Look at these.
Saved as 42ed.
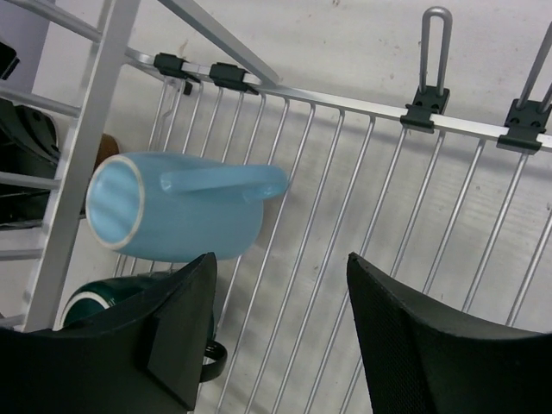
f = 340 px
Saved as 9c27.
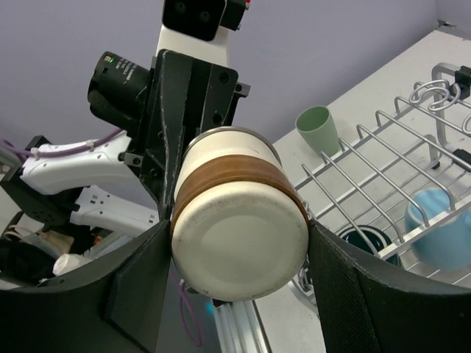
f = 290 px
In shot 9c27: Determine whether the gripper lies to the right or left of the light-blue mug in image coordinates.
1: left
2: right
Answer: 1
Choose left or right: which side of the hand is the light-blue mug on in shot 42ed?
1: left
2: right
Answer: 1
